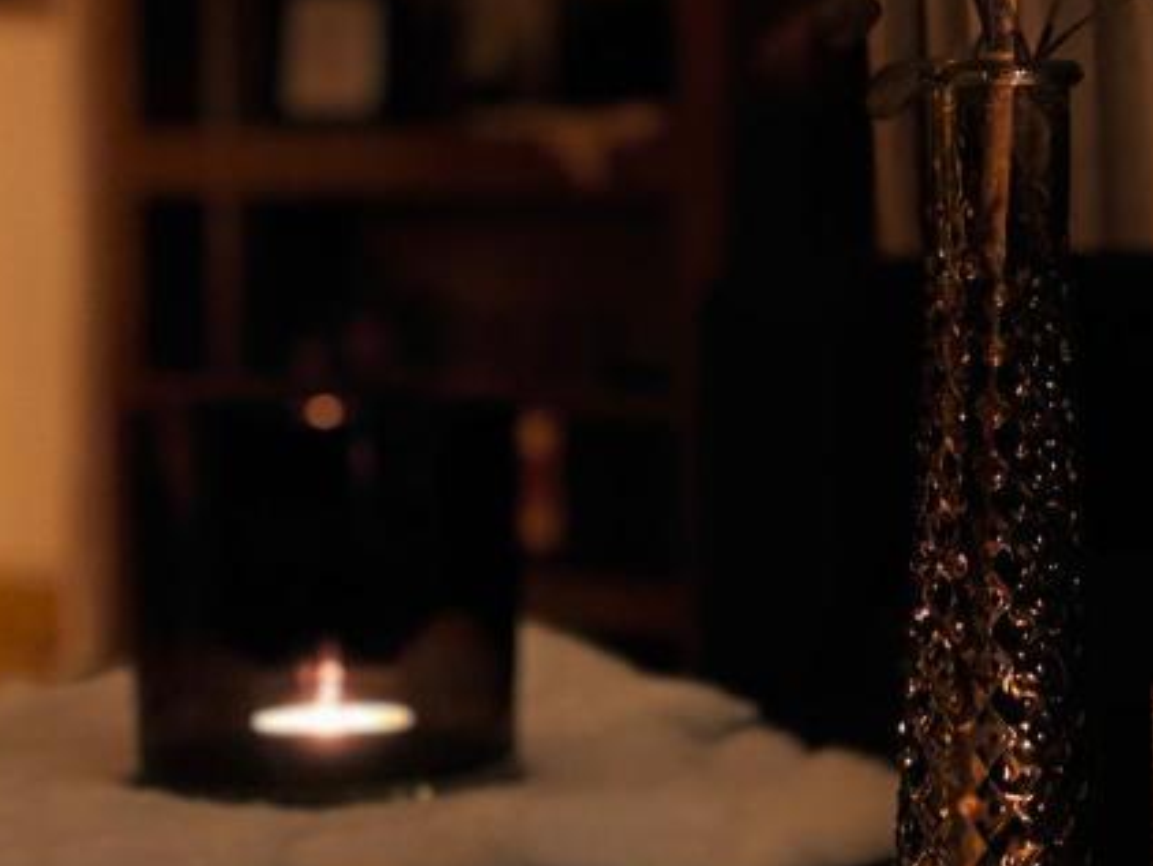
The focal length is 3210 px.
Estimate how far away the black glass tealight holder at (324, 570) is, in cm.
117.3
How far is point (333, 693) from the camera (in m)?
1.16
